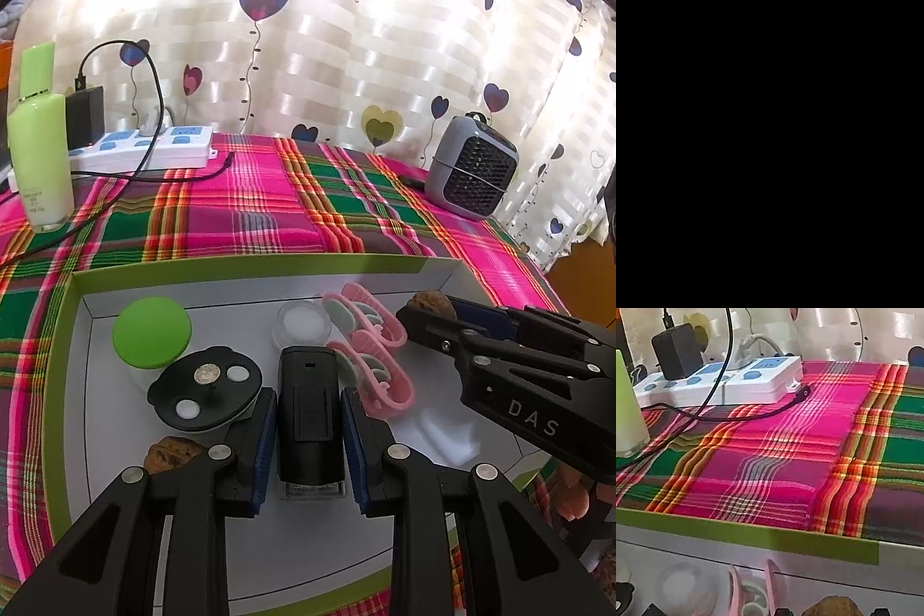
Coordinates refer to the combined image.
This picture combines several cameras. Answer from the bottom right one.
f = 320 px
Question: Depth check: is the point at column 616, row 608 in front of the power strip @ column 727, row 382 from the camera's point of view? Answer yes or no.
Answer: Yes

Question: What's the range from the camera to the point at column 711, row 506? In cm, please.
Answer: Maybe 21.0 centimeters.

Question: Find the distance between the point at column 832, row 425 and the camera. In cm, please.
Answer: Close to 26.1 centimeters.

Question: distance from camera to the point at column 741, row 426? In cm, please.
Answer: The depth is 29.0 centimeters.

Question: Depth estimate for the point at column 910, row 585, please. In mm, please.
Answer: Approximately 119 millimeters.

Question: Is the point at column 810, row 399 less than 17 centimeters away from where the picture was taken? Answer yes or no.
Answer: No

